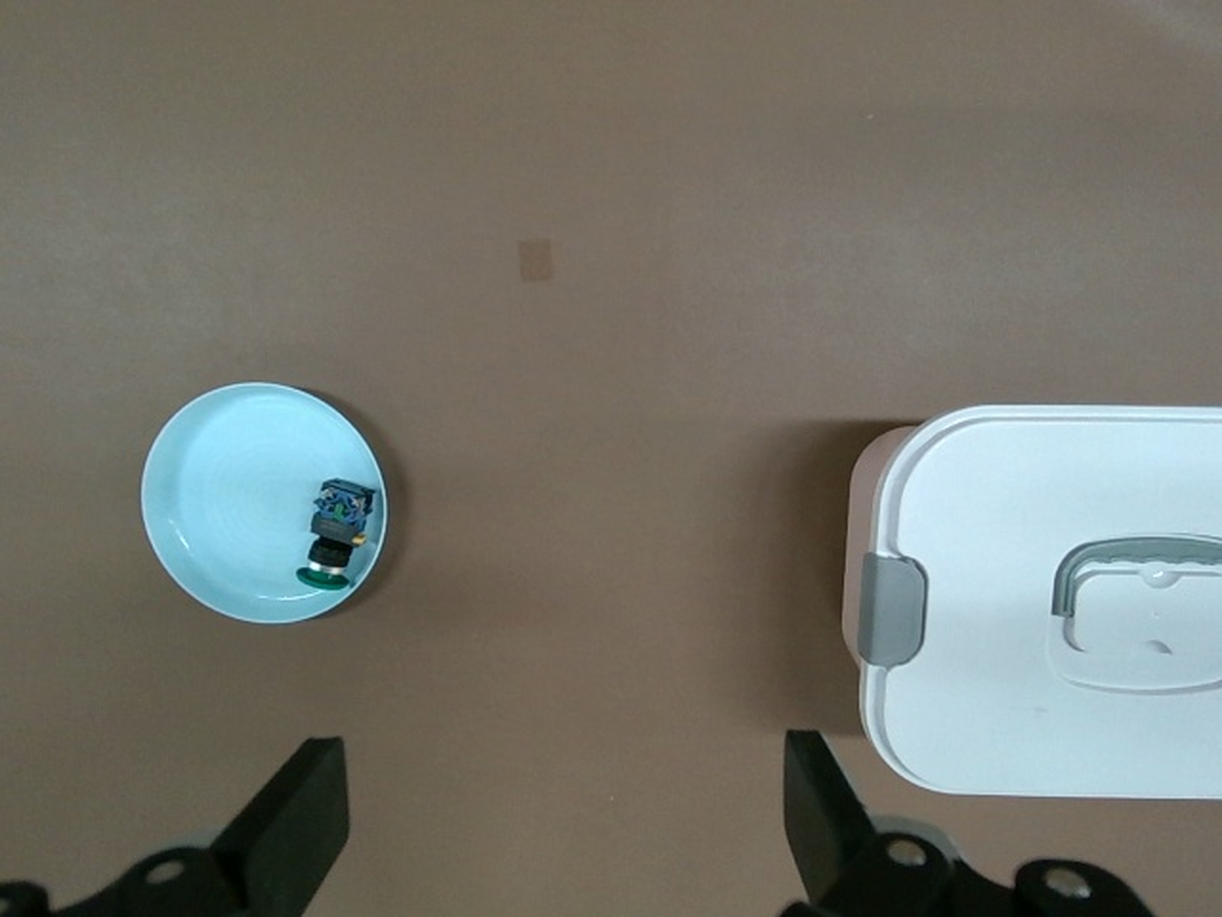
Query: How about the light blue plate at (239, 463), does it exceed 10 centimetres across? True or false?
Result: true
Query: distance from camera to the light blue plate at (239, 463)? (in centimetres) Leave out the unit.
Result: 56.8
